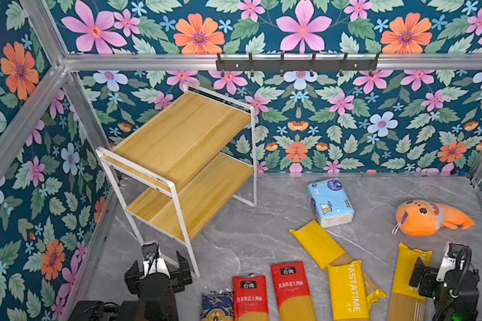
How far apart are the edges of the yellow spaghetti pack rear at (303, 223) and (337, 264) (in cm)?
15.1
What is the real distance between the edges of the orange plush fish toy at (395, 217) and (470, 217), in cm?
23.8
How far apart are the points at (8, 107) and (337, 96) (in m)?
0.78
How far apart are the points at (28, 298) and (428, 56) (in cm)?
112.5
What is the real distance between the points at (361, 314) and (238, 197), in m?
0.51
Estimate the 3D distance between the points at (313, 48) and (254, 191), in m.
0.41
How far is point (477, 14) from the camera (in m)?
0.87
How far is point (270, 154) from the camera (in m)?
1.21
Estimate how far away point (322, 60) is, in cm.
94.7
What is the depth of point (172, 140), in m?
0.85
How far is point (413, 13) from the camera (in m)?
0.87
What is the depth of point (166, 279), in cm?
74.6
